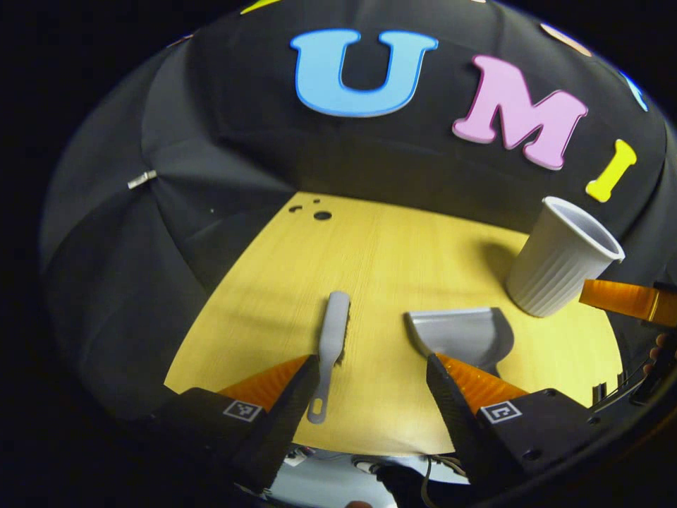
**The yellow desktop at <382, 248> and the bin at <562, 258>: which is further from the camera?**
yellow desktop

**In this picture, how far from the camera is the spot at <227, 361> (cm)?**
32.4

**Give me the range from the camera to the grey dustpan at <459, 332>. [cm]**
34.7

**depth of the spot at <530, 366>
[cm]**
26.6

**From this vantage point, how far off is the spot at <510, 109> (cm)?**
30.6

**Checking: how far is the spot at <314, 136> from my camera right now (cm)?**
53.0

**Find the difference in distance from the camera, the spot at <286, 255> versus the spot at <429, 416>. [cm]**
31.5

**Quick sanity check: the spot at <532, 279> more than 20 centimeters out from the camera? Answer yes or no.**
yes

